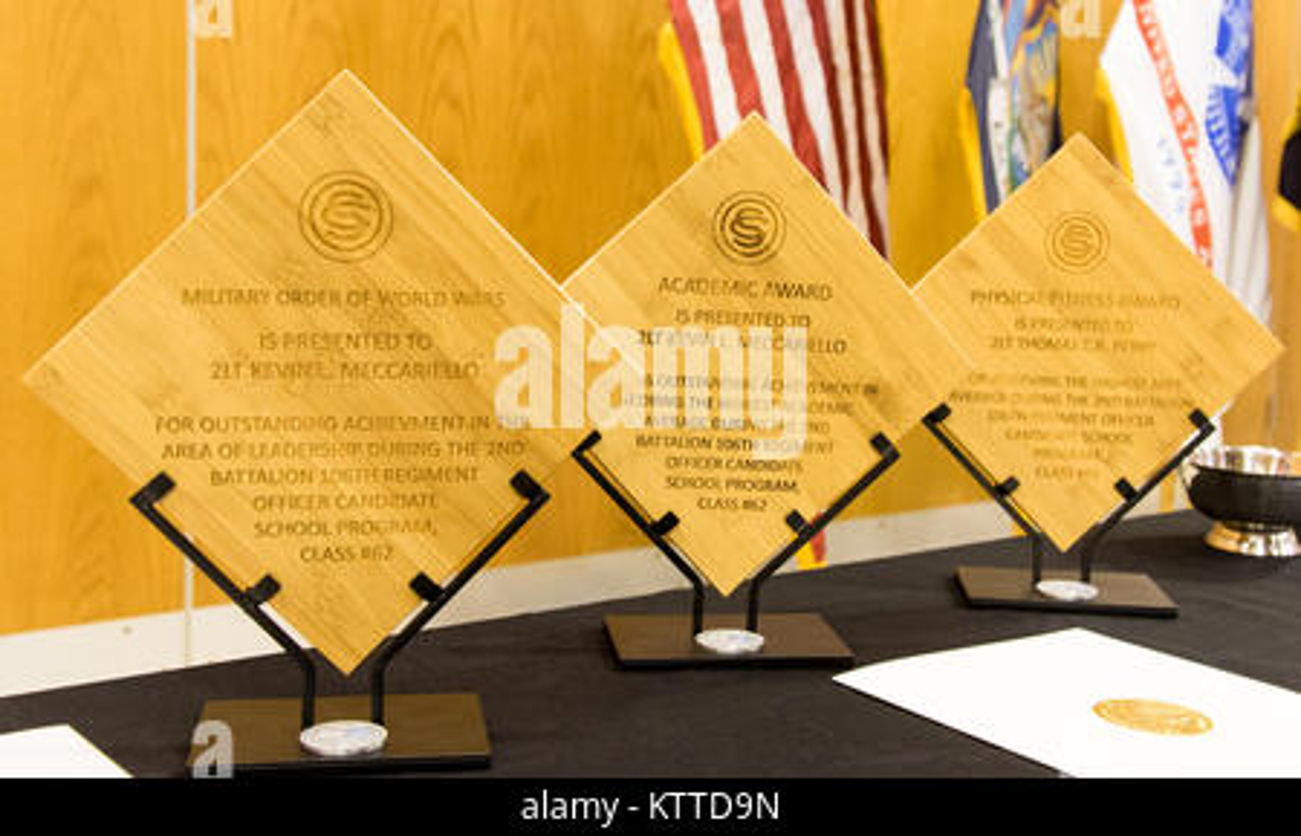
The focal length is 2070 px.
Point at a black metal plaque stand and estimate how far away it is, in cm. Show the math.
Location: (394, 713)
Endpoints: (131, 501), (481, 707)
Size in pixels = sqrt((481 - 131)^2 + (707 - 501)^2) = 406 px
True size: about 19.5 cm
Distance = focal length * true size / size in pixels = 2070 * 19.5 / 406 = 99.4 cm
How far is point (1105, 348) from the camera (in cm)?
127.8
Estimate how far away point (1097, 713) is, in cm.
106.1
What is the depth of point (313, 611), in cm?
97.3
